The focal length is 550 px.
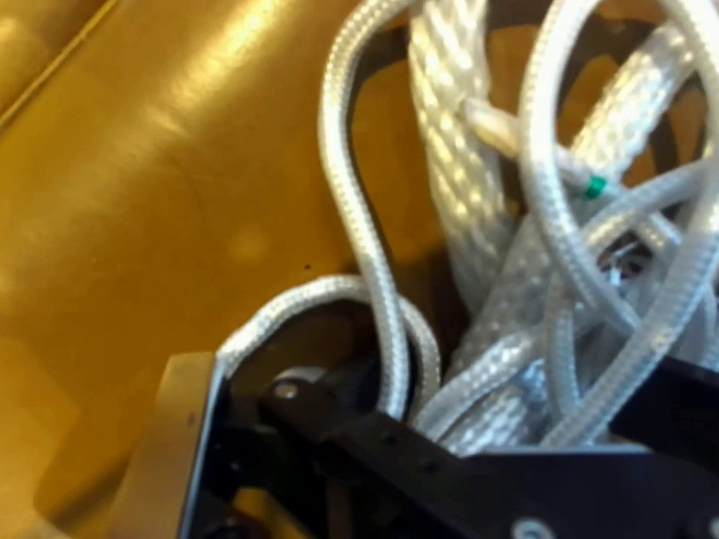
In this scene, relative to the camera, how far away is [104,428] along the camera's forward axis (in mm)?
153

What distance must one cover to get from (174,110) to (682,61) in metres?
0.13

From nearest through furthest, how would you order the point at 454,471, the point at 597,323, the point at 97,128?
the point at 454,471
the point at 597,323
the point at 97,128

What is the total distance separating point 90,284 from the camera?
0.15 metres

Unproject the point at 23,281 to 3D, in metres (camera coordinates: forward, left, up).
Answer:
(0.153, 0.088, -0.003)

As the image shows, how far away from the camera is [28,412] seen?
0.506 feet

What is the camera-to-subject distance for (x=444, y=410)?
9.7 cm

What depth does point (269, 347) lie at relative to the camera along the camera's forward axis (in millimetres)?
149

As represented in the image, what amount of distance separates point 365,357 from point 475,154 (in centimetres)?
6.0

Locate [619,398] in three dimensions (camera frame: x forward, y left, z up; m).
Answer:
(0.107, -0.053, -0.026)

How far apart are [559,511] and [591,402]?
4.0cm

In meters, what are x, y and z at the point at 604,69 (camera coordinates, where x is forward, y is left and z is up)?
(0.141, -0.065, 0.053)

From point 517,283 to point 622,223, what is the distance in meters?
0.03

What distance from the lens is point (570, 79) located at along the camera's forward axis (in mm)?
141

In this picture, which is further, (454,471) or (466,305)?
(466,305)

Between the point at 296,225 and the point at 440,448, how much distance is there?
0.250 ft

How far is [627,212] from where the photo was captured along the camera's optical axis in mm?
116

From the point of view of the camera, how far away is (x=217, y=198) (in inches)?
5.81

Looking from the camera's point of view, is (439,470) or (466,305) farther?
(466,305)

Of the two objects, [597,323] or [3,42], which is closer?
[597,323]

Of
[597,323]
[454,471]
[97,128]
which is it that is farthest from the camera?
[97,128]

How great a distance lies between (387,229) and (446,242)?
0.63 inches

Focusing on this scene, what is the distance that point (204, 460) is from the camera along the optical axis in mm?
96
